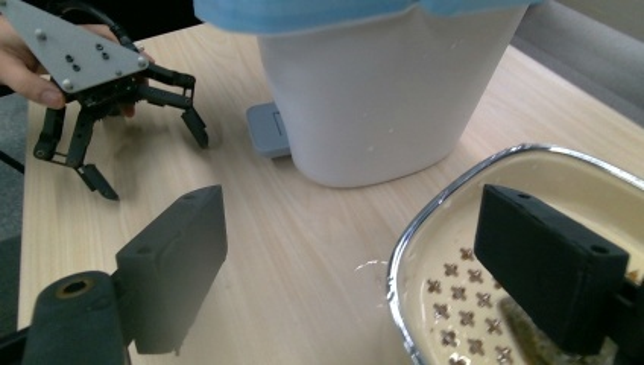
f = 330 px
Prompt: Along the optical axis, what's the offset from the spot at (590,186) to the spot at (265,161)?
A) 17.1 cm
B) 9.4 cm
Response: A)

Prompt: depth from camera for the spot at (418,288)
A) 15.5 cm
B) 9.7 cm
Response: A)

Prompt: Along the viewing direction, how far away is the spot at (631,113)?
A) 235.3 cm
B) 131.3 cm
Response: B)

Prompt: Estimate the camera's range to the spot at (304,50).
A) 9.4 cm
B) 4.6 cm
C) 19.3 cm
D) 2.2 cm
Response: C)

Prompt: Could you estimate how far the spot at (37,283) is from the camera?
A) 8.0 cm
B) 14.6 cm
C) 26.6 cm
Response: C)

